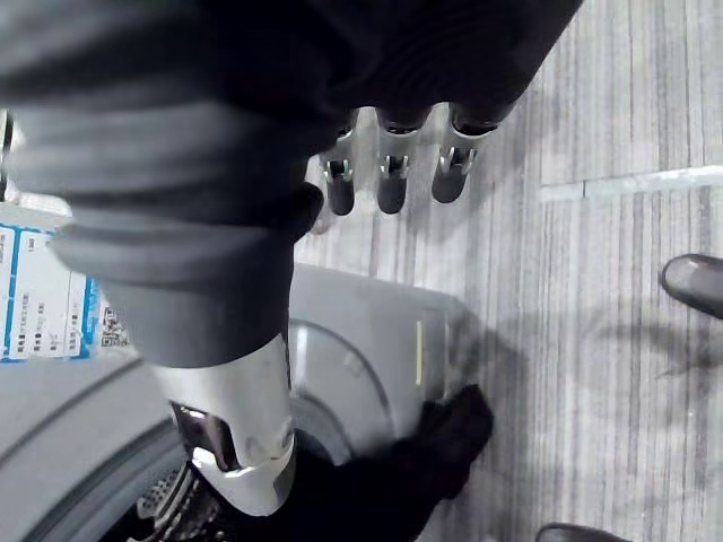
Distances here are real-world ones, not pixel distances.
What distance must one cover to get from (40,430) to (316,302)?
0.752ft

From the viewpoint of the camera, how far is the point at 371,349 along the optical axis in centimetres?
43.6

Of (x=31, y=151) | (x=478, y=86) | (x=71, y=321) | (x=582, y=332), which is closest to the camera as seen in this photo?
(x=31, y=151)

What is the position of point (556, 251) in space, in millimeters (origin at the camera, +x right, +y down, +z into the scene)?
(322, -50, 537)

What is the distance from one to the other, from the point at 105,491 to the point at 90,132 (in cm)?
24.1

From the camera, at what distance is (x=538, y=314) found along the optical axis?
540mm

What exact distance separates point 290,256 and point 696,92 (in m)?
0.68

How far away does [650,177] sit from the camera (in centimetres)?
48.3

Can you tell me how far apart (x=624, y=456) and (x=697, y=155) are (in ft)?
1.40

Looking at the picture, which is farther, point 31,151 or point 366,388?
point 366,388

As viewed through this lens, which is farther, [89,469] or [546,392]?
[546,392]

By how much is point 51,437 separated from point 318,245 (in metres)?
0.67

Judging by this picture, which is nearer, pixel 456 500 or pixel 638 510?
pixel 638 510

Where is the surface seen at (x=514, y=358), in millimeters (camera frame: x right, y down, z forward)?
(264, 123, 552)

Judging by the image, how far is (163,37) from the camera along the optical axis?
0.119 ft

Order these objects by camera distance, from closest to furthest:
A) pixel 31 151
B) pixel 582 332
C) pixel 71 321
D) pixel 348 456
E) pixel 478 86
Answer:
pixel 31 151 → pixel 478 86 → pixel 71 321 → pixel 348 456 → pixel 582 332

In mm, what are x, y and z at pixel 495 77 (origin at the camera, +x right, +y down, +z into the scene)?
(31, -45, 75)

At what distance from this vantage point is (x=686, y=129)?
1.522 feet

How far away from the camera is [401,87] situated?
6.9cm

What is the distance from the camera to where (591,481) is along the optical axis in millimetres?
481

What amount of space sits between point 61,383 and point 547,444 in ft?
1.95

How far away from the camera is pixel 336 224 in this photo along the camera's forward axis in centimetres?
79.3

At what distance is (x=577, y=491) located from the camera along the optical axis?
488mm
